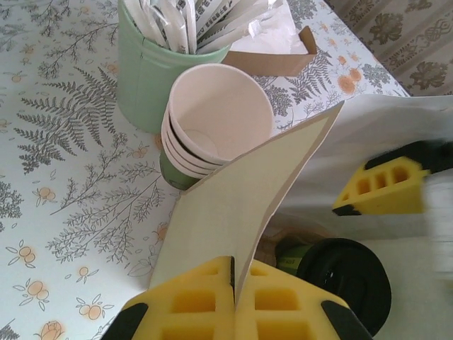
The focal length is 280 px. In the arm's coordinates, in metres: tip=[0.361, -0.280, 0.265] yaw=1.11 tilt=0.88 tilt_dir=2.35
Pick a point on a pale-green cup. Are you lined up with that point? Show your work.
Pale-green cup: pixel (150, 67)
Going straight down, the gripper lands at: (158, 275)
Error right in the picture ≈ -0.033 m
Error up in the picture ≈ 0.169 m
Picture right, in the arm's axes = (cos(yaw), sin(yaw)) = (cos(1.11), sin(1.11)) = (0.445, 0.896)
Picture up, in the arm's axes = (-sin(yaw), cos(yaw)) = (-0.896, 0.445)
Move = error right × picture right + error up × picture up = -0.033 × (0.445, 0.896) + 0.169 × (-0.896, 0.445) = (-0.166, 0.046) m
Goal = tip + move = (0.361, -0.280) + (-0.166, 0.046) = (0.195, -0.234) m
Distance to move = √((-0.166)² + 0.046²) = 0.172 m
Lined up (within 0.02 m)? 0.172 ≥ 0.02, so no
